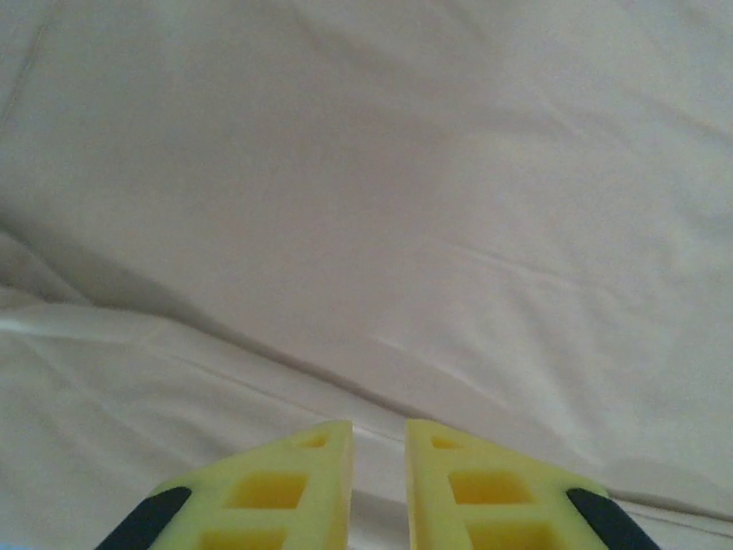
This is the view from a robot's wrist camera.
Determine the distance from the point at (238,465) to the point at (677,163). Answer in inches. 8.1in
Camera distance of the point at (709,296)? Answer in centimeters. 20.2cm
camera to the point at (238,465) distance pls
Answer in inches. 2.8in
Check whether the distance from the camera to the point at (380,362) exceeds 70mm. yes
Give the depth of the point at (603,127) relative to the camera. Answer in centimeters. 17.8cm
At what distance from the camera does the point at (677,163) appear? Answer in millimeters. 188mm
